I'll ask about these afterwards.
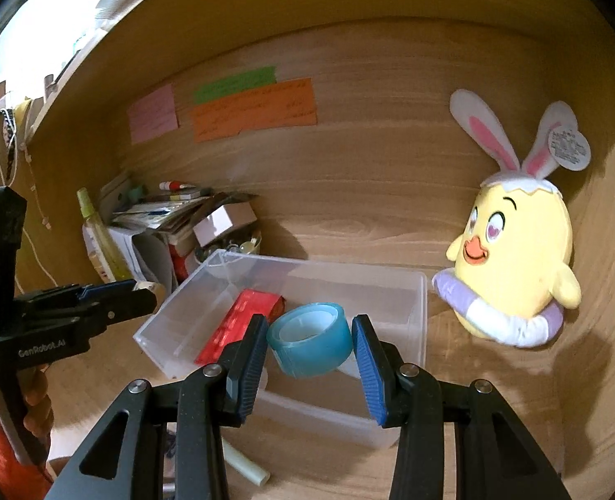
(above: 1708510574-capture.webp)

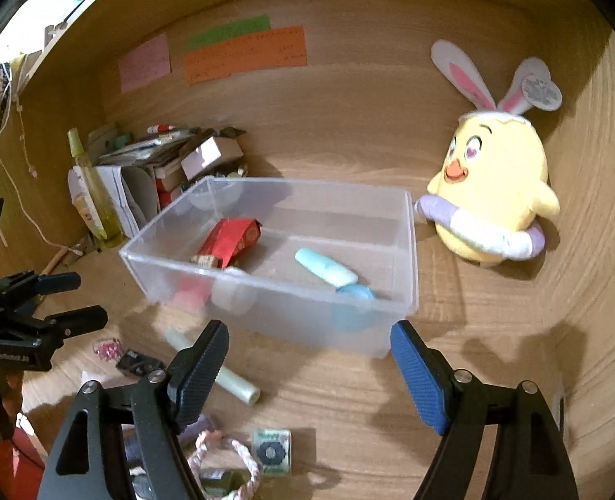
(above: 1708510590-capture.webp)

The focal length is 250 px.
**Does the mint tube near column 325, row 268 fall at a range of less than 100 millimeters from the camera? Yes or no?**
no

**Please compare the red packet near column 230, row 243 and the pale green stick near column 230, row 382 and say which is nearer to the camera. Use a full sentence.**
Weighing the red packet near column 230, row 243 against the pale green stick near column 230, row 382 for camera distance, the nearer is the pale green stick.

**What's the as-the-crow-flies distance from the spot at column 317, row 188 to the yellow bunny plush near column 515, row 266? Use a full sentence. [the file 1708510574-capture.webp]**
The distance of the spot at column 317, row 188 from the yellow bunny plush near column 515, row 266 is about 271 millimeters.

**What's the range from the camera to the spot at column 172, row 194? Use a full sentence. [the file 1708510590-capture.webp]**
The distance between the lens and the spot at column 172, row 194 is 355 millimeters.

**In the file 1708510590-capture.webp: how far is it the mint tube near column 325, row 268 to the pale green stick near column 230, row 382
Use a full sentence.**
The real-world distance between the mint tube near column 325, row 268 and the pale green stick near column 230, row 382 is approximately 140 millimeters.

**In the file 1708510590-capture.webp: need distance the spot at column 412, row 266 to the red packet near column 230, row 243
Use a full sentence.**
From the spot at column 412, row 266 to the red packet near column 230, row 243 it is 196 millimeters.

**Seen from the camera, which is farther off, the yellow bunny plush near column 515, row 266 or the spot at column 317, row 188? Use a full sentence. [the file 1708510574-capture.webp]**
Of the yellow bunny plush near column 515, row 266 and the spot at column 317, row 188, the more remote from the camera is the spot at column 317, row 188.

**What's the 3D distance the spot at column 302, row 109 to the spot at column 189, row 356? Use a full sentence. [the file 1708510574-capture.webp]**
The vector from the spot at column 302, row 109 to the spot at column 189, row 356 has a length of 341 millimeters.

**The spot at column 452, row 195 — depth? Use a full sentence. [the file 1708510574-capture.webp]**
From where the picture was taken, the spot at column 452, row 195 is about 293 millimeters away.

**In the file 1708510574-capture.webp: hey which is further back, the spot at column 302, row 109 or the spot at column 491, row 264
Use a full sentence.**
Between the spot at column 302, row 109 and the spot at column 491, row 264, the more distant from the lens is the spot at column 302, row 109.

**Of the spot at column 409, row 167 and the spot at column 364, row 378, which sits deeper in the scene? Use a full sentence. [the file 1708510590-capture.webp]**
Of the pair the spot at column 409, row 167 and the spot at column 364, row 378, the one farther out is the spot at column 409, row 167.

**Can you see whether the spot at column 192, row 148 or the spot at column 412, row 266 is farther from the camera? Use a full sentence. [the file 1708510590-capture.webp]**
Of the spot at column 192, row 148 and the spot at column 412, row 266, the more distant from the viewpoint is the spot at column 192, row 148.

